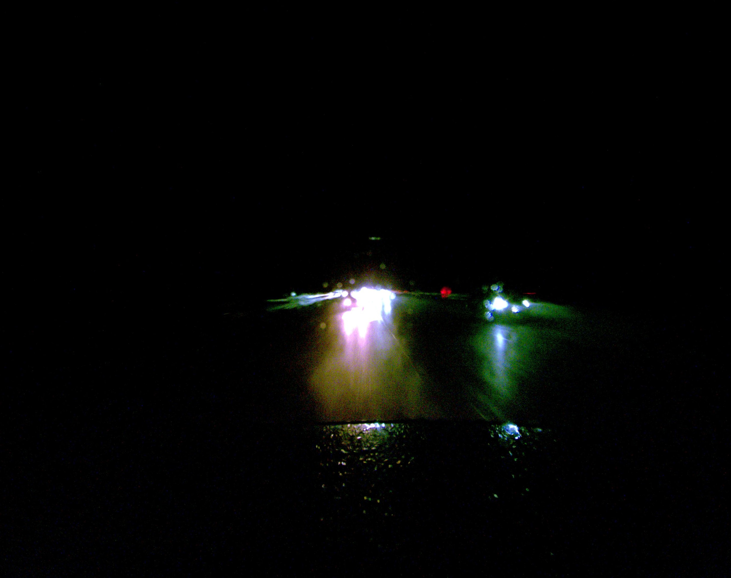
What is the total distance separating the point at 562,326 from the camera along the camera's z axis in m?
10.2

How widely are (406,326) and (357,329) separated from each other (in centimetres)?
221

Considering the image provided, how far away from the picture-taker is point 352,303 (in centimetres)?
2148

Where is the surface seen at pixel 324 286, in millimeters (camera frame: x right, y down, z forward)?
(-10639, -1457, 64486)

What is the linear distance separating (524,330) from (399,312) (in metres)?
9.34

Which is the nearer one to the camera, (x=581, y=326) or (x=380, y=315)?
(x=581, y=326)

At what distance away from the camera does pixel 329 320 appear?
14750 millimetres

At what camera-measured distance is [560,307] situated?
17.7 m

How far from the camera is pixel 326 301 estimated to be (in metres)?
37.3

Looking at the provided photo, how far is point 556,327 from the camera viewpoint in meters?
9.89

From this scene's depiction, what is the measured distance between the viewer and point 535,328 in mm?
9894

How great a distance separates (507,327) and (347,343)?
21.8 ft

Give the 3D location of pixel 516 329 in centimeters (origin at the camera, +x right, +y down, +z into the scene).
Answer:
(570, 143, 977)

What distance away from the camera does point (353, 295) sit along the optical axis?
21527mm

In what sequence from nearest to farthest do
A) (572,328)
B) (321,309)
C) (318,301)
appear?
(572,328)
(321,309)
(318,301)

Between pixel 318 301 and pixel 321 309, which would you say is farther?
pixel 318 301

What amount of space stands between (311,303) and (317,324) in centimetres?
1744

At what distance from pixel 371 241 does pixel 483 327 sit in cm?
1924

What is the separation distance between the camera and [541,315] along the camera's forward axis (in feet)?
46.5

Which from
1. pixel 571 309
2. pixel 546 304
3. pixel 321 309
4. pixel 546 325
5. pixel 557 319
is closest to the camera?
pixel 546 325

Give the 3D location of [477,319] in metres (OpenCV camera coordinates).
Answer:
(5.62, 1.41, 13.01)

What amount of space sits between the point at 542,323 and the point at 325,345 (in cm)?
931
